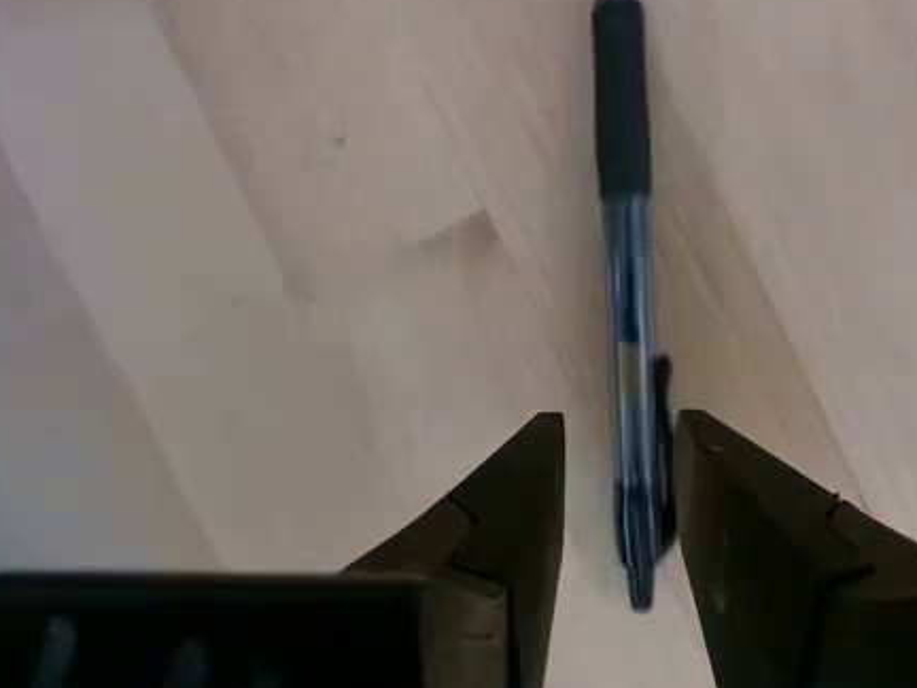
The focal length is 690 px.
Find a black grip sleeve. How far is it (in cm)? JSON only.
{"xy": [618, 20], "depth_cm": 13.7}
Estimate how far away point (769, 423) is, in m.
0.15
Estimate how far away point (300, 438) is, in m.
0.16
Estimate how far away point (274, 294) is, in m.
0.15
